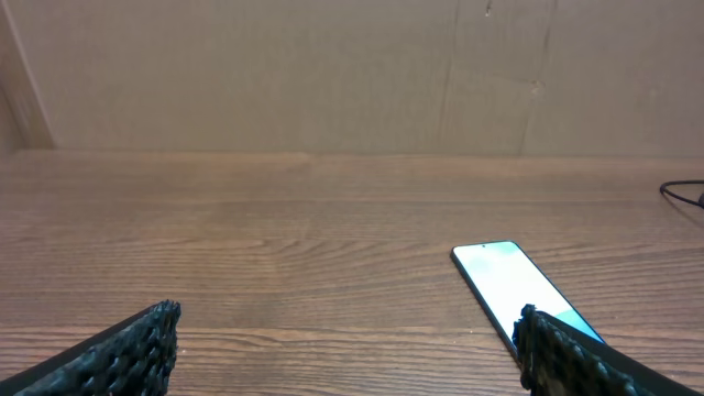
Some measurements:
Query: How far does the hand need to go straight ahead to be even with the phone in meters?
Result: 0.194 metres
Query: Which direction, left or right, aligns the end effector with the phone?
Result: right
